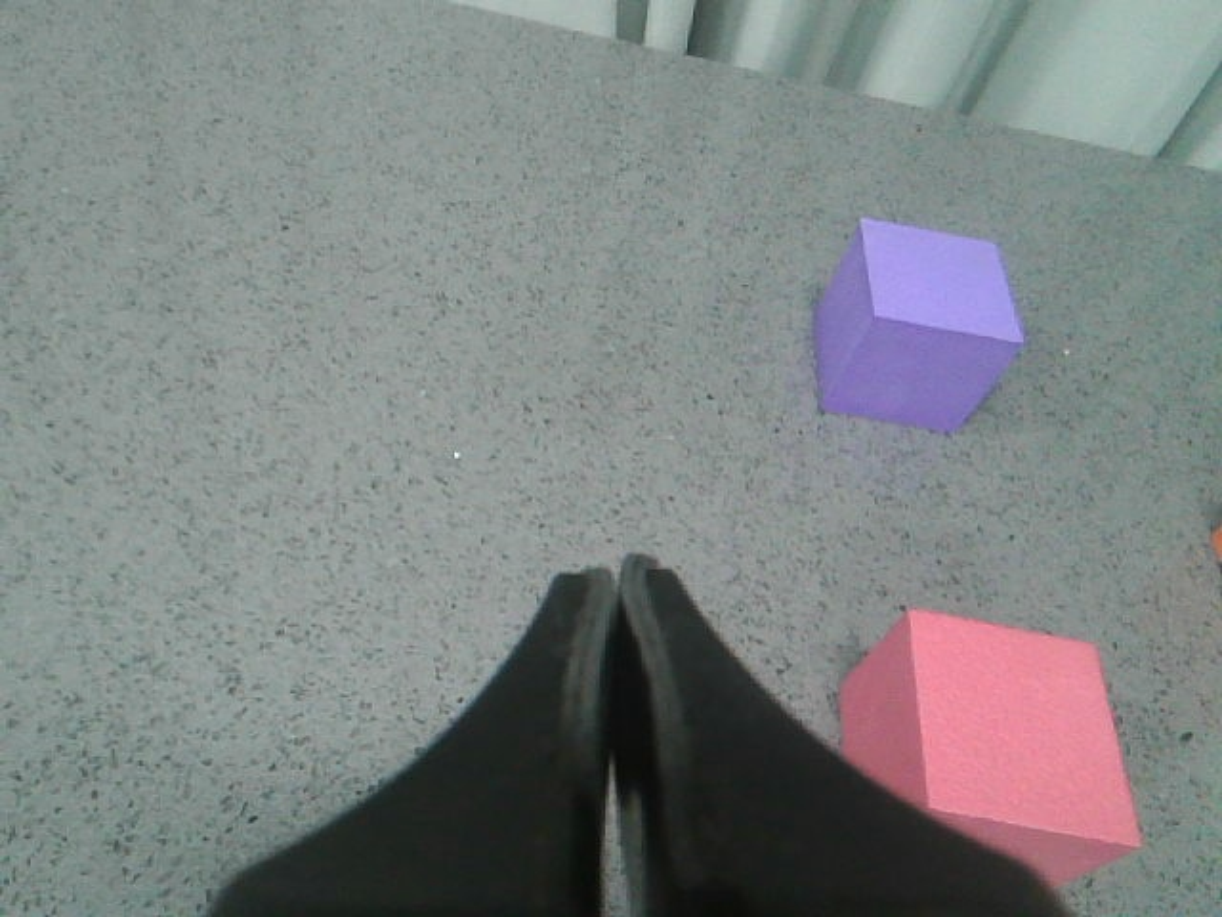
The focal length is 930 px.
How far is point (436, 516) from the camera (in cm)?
34.2
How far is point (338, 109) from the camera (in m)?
0.483
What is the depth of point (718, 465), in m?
0.379
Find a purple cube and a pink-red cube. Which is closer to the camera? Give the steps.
Purple cube: at (919, 329), depth ~ 36.5 cm
Pink-red cube: at (978, 721), depth ~ 26.3 cm
Depths: 26.3 < 36.5
Answer: pink-red cube
